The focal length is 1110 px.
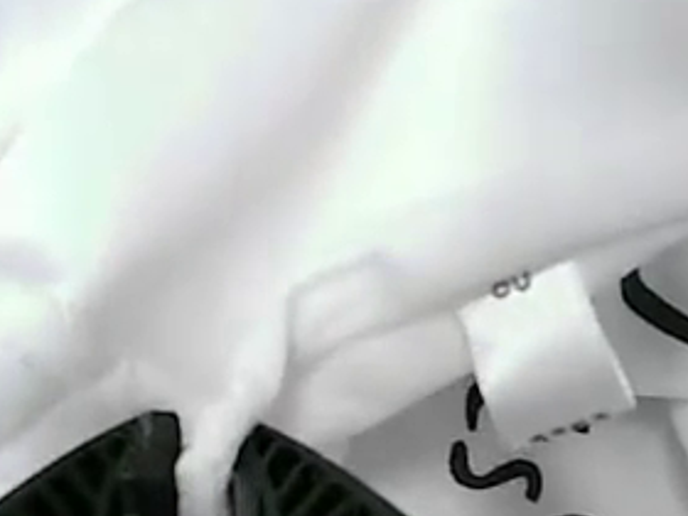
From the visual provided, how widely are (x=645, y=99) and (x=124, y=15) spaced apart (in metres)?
0.07

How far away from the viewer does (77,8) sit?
0.14 meters

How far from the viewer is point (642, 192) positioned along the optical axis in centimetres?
14.0

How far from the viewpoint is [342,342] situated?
13.7 centimetres

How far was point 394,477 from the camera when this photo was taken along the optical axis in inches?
5.59

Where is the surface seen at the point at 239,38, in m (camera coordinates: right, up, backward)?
(-0.013, 0.027, -0.135)

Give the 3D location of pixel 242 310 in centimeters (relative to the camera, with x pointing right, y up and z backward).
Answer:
(-1.2, -0.6, -13.6)

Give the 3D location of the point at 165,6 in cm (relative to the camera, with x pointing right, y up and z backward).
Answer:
(-2.2, 3.1, -13.4)

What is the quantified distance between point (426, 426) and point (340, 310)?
1.9 cm

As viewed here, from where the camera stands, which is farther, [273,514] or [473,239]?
[473,239]

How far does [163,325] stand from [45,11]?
41 mm

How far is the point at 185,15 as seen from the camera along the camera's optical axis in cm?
13.4

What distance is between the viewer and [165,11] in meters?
0.13

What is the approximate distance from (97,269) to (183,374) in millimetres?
17

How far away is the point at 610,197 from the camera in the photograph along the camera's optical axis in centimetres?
13.9

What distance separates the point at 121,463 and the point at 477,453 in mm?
48

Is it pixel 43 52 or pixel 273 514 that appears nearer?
pixel 273 514

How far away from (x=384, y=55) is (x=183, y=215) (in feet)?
0.10

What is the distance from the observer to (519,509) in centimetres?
14.5

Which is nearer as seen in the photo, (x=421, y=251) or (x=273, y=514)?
(x=273, y=514)

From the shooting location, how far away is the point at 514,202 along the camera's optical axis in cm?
13.8
